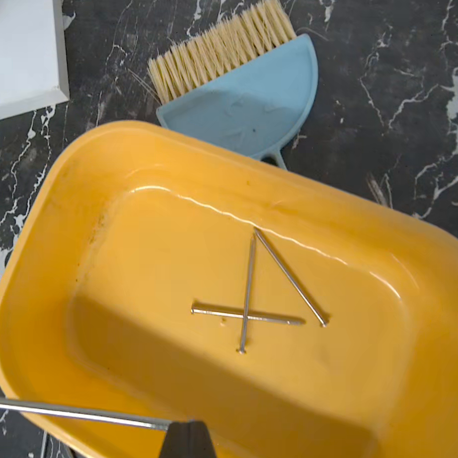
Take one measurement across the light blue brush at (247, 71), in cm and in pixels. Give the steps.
Physical span ≈ 11.6 cm
Edge pixels: (173, 46), (315, 94)
Span in pixels = √((315 − 173)² + (94 − 46)²) = 150 px
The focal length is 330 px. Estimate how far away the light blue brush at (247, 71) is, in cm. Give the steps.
Depth = focal length × physical span ÷ span in pixels = 330 × 11.6 ÷ 150 = 25.5 cm
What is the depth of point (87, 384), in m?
0.22
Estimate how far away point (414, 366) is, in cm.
19.6
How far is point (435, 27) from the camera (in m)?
0.24
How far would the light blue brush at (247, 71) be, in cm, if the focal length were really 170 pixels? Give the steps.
Depth = focal length × physical span ÷ span in pixels = 170 × 11.6 ÷ 150 = 13.1 cm
